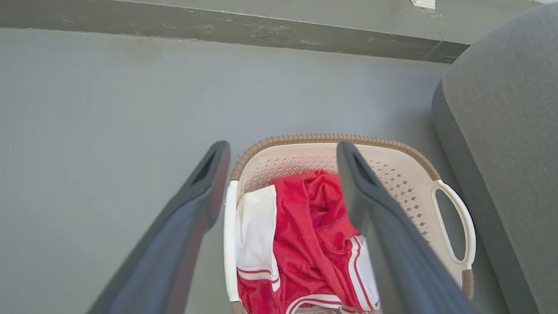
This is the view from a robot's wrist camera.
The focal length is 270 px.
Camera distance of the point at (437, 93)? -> 52.9 cm
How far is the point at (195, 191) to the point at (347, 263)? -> 32.8 cm
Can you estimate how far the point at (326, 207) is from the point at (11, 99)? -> 50.2 cm
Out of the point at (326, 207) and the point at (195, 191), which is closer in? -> The point at (195, 191)
